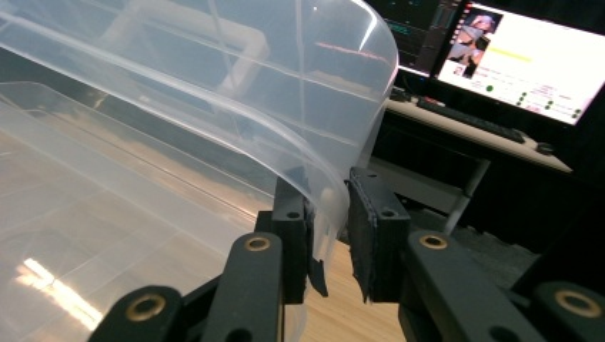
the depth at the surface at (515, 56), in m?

1.31 meters

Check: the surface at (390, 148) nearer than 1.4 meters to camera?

no

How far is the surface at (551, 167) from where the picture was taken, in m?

0.98 meters

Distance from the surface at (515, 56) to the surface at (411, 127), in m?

0.66 meters

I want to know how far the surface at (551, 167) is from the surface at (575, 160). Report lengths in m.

1.05 meters

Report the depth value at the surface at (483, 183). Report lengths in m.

1.90 meters

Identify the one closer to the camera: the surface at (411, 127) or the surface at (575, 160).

the surface at (411, 127)

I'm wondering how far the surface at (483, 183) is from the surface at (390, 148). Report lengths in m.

0.60 meters

